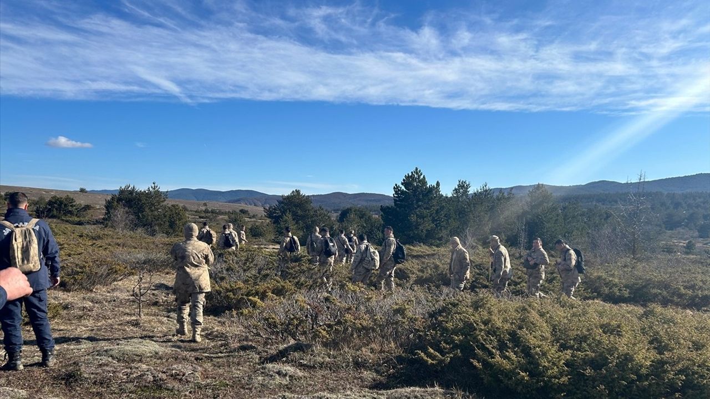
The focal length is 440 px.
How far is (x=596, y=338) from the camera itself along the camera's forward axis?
4.21 metres

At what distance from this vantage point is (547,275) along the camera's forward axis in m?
12.4

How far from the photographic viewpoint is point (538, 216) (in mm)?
26484

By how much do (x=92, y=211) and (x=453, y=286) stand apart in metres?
37.9

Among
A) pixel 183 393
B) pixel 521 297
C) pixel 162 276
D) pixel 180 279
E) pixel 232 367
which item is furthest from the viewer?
pixel 162 276

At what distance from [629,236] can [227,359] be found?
21.4m

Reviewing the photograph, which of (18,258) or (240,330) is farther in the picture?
(240,330)

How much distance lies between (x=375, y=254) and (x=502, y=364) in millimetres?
6098

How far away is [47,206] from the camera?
2958 centimetres

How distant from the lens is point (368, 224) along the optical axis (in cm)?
3134

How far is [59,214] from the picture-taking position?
1236 inches

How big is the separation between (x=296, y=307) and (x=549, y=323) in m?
3.12

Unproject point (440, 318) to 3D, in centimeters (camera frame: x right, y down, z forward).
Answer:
(103, 144, 539)

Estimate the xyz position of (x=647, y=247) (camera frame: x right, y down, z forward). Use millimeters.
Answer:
(15489, 2569, 23516)

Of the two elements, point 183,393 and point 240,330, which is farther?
point 240,330

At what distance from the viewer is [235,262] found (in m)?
10.4

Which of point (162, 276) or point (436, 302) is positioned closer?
point (436, 302)

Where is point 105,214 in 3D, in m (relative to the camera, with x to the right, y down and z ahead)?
(-15.55, 0.95, 27.70)

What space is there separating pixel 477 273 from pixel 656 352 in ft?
29.1

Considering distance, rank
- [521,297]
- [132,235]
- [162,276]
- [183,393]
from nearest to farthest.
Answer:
[183,393]
[521,297]
[162,276]
[132,235]

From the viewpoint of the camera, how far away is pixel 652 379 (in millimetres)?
3721

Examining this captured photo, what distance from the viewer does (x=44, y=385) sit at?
3.81m

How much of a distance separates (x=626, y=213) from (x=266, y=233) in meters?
19.5
